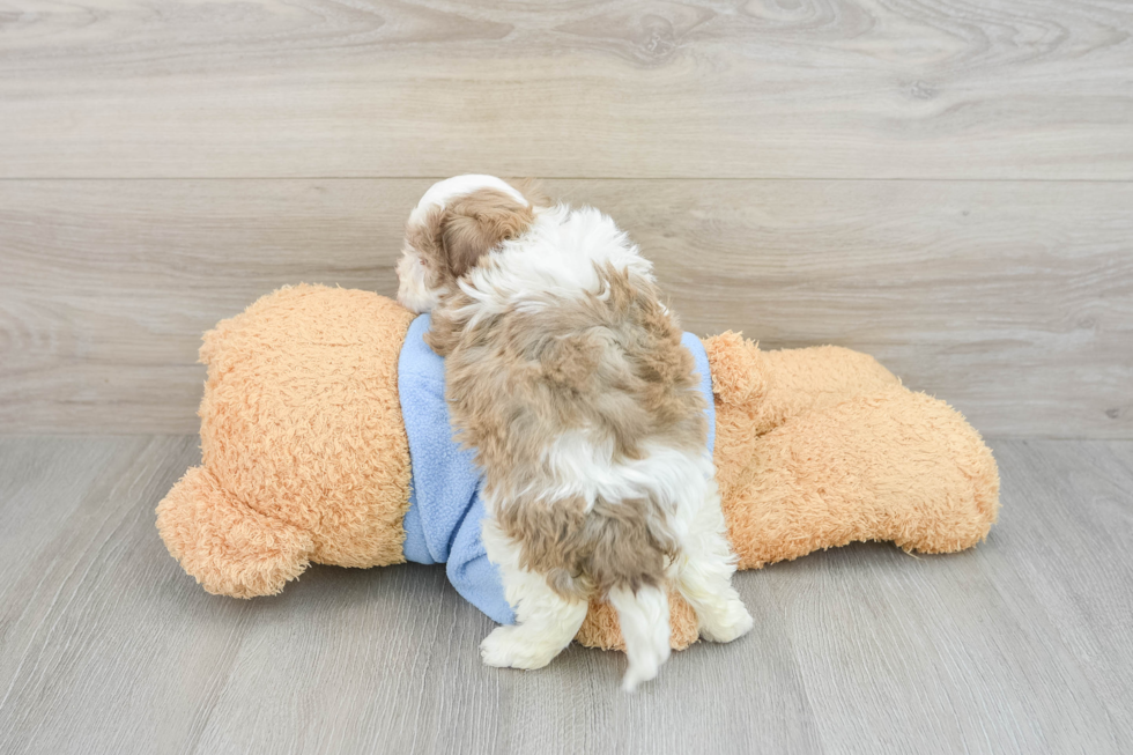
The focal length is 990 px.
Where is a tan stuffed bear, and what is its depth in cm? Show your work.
Location: (360, 471)
Edges: (204, 442), (995, 471)
Apparent size = sqrt((995 - 204)^2 + (471 - 442)^2) = 792 px
Physical size ≈ 50.3 cm
Depth = focal length * physical size / apparent size = 990 * 50.3 / 792 = 62.9 cm
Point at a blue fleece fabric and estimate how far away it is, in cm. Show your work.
Location: (460, 476)
Edges: (428, 317), (428, 562)
Apparent size = 562 - 317 = 245 px
Physical size ≈ 14.5 cm
Depth = focal length * physical size / apparent size = 990 * 14.5 / 245 = 58.6 cm
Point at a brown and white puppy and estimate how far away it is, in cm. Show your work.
Location: (571, 419)
Edges: (481, 176), (654, 675)
Apparent size = sqrt((654 - 481)^2 + (675 - 176)^2) = 528 px
Physical size ≈ 29.0 cm
Depth = focal length * physical size / apparent size = 990 * 29.0 / 528 = 54.4 cm
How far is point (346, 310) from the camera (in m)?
0.637
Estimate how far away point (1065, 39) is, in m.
0.664
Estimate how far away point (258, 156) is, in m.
0.691
